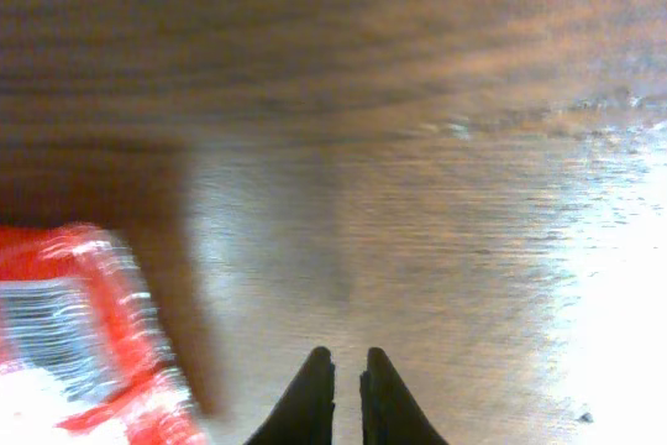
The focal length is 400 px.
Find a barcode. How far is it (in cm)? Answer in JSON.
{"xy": [46, 322], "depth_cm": 10.7}
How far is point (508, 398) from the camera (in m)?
0.115
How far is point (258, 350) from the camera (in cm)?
13.5
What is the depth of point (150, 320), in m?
0.143
